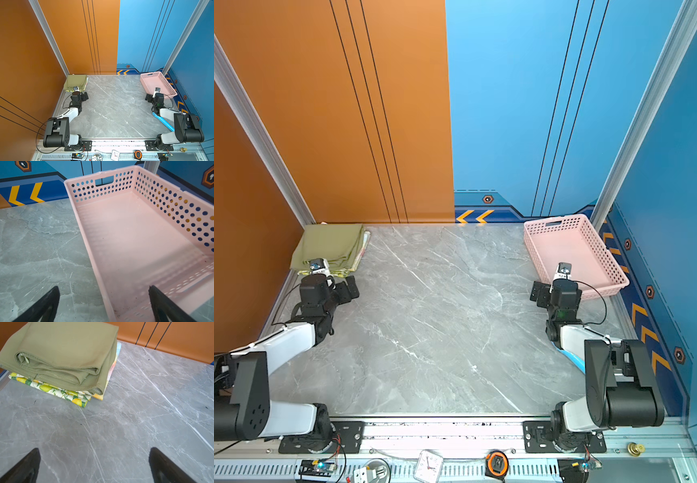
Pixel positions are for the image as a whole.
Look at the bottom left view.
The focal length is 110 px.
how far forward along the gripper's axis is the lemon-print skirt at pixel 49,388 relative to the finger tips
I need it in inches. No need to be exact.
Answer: For the fingertips to be even with the lemon-print skirt at pixel 49,388, the arm must advance 6 in.
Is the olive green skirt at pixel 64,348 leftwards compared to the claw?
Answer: Yes
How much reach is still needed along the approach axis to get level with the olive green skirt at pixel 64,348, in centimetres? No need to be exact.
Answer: The along-axis distance from the fingertips to the olive green skirt at pixel 64,348 works out to 18 cm.
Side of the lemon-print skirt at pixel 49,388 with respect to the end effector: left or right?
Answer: With the gripper as reference, the lemon-print skirt at pixel 49,388 sits to the left.
